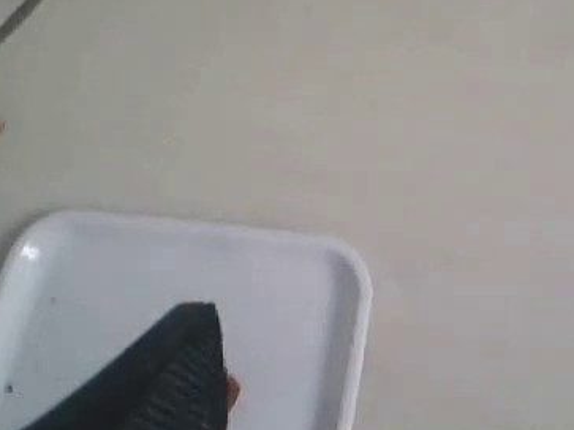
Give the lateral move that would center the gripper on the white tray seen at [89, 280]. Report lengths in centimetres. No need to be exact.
left by 16

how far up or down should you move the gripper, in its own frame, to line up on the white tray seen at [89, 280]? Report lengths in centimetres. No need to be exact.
down by 14

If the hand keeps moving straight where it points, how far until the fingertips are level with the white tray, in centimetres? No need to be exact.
26

